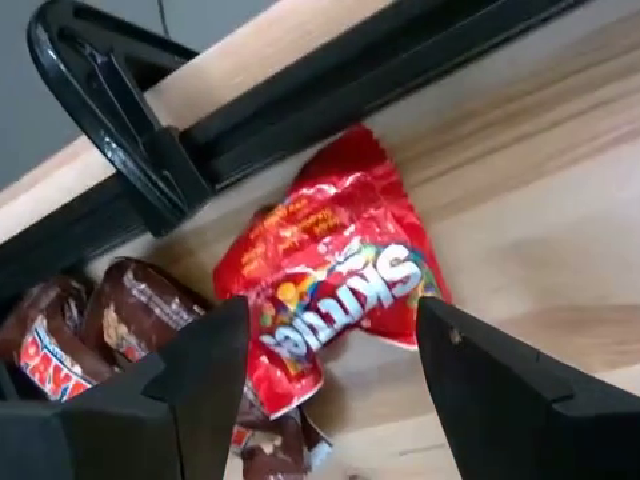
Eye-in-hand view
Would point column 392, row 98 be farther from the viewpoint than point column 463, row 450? Yes
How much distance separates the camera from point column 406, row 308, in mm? 120 millimeters
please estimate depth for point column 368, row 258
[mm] 118 millimeters
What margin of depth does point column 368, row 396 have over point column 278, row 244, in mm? 21 millimeters
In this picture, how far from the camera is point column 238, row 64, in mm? 127 millimeters
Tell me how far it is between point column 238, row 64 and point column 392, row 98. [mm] 47 millimeters
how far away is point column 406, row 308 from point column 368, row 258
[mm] 17 millimeters
